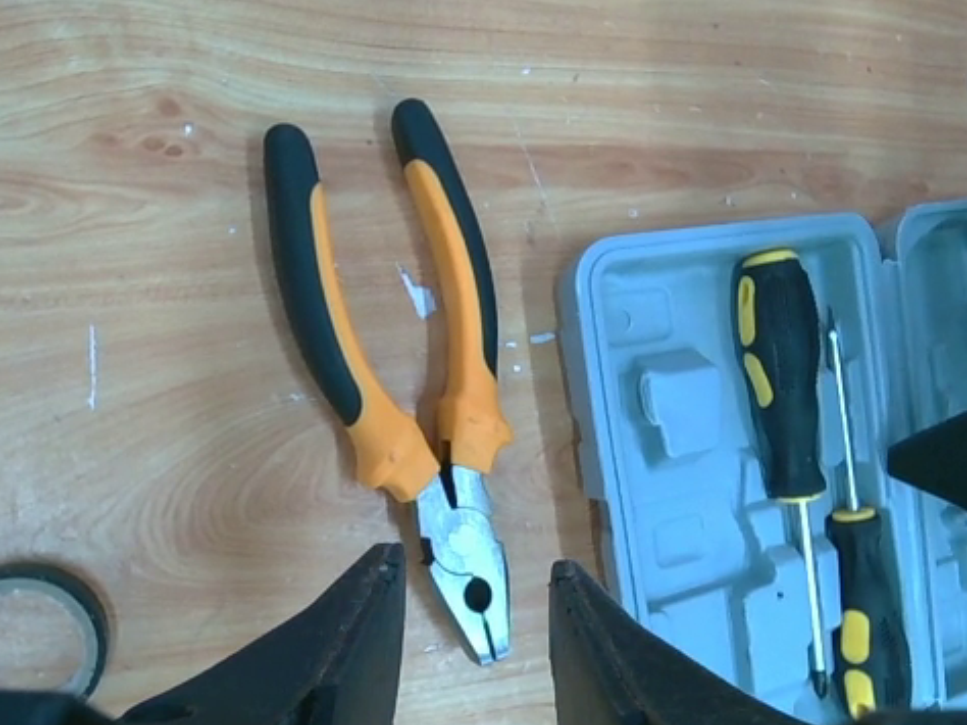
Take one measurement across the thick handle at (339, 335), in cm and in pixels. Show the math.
Physical size ≈ 10.3 cm
Opposite edges: (265, 149), (407, 502)
Apparent size = √((407 − 265)² + (502 − 149)²) = 380 px
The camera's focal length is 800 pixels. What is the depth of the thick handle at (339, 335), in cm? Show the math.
Depth = focal length × physical size ÷ apparent size = 800 × 10.3 ÷ 380 = 21.7 cm
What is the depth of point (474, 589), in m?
0.236
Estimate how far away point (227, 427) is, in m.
0.223
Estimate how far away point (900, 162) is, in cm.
30.6
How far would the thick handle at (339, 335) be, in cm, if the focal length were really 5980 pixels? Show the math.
Depth = focal length × physical size ÷ apparent size = 5980 × 10.3 ÷ 380 = 162.1 cm
